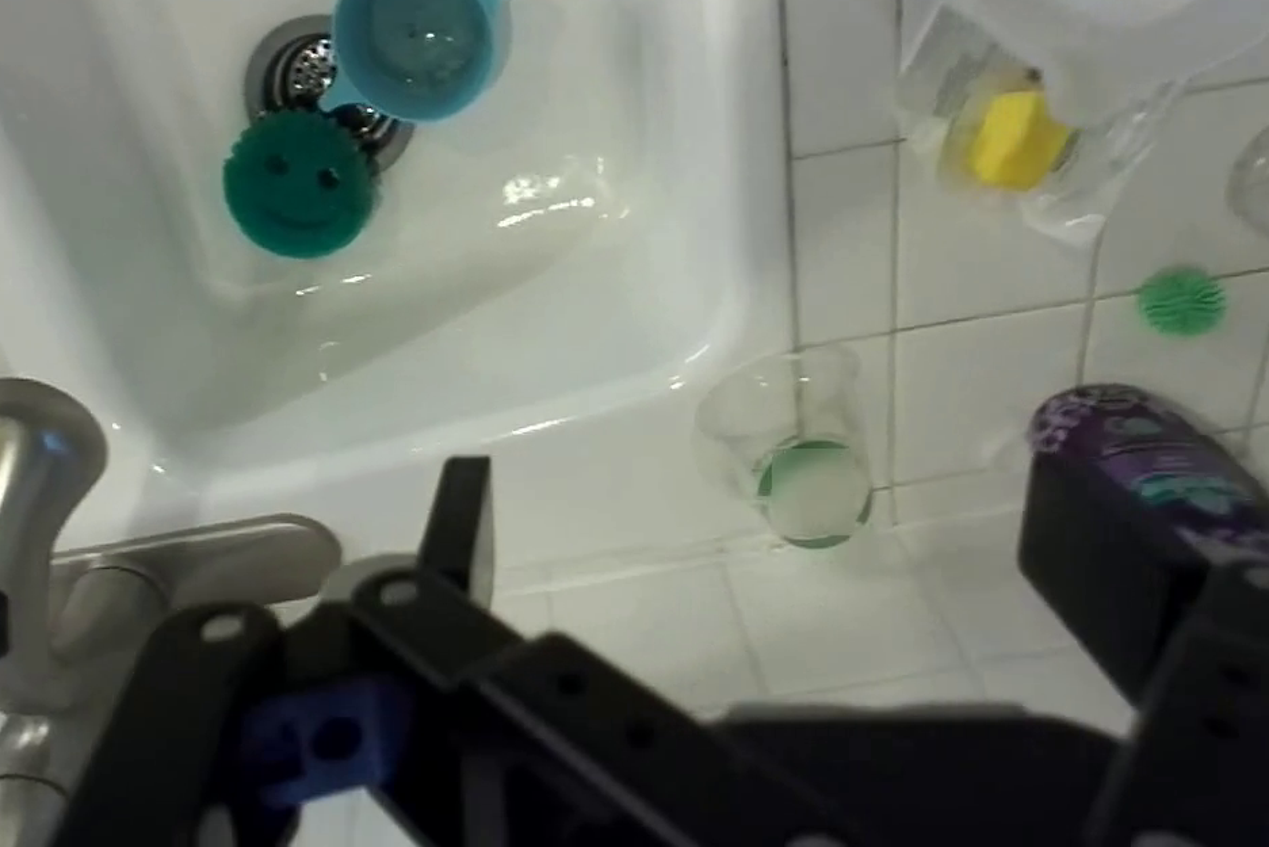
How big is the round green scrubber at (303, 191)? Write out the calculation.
Real span ≈ 9.7 cm
Opposite edges: (244, 132), (351, 239)
Span in pixels = √((351 − 244)² + (239 − 132)²) = 151 px
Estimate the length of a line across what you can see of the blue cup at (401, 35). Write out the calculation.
Real span ≈ 10.1 cm
Opposite edges: (332, 27), (499, 48)
Span in pixels = √((499 − 332)² + (48 − 27)²) = 168 px
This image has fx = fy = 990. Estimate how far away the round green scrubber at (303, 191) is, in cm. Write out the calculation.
Distance from the camera = focal length × real span / span in pixels = 990 × 9.7 / 151 = 63.6 cm
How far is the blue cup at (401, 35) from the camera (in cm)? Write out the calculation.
Distance from the camera = focal length × real span / span in pixels = 990 × 10.1 / 168 = 59.5 cm
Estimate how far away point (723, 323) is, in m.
0.56
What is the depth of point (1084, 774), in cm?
8.8
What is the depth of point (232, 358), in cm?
69.1
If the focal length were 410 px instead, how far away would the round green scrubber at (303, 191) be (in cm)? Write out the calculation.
Distance from the camera = focal length × real span / span in pixels = 410 × 9.7 / 151 = 26.3 cm
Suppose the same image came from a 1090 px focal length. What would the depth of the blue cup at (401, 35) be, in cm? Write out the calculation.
Distance from the camera = focal length × real span / span in pixels = 1090 × 10.1 / 168 = 65.5 cm
